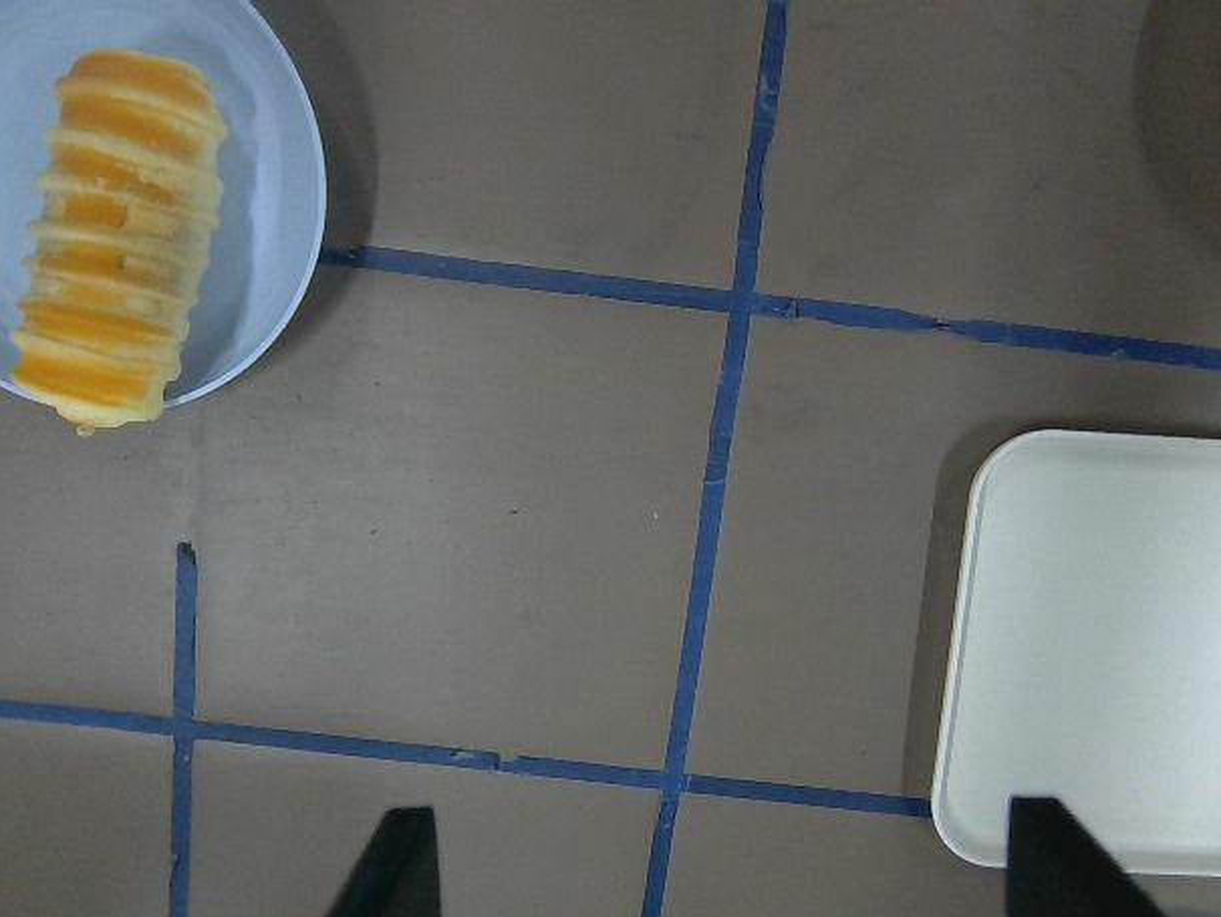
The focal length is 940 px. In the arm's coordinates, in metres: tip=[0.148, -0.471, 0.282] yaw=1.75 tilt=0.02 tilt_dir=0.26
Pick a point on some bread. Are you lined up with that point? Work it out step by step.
Bread: pixel (129, 186)
Going straight down, the gripper lands at: (672, 523)
Offset right in the picture ≈ -0.214 m
Offset up in the picture ≈ 0.150 m
Picture right, in the arm's axes = (cos(yaw), sin(yaw)) = (cos(1.75), sin(1.75)) = (-0.178, 0.984)
Picture up, in the arm's axes = (-sin(yaw), cos(yaw)) = (-0.984, -0.178)
Move = offset right × picture right + offset up × picture up = -0.214 × (-0.178, 0.984) + 0.150 × (-0.984, -0.178) = (-0.110, -0.237) m
Target = tip + move = (0.148, -0.471) + (-0.110, -0.237) = (0.038, -0.708) m
Length of the move = √((-0.110)² + (-0.237)²) = 0.261 m
Lined up (within 0.02 m)? 0.261 ≥ 0.02, so no
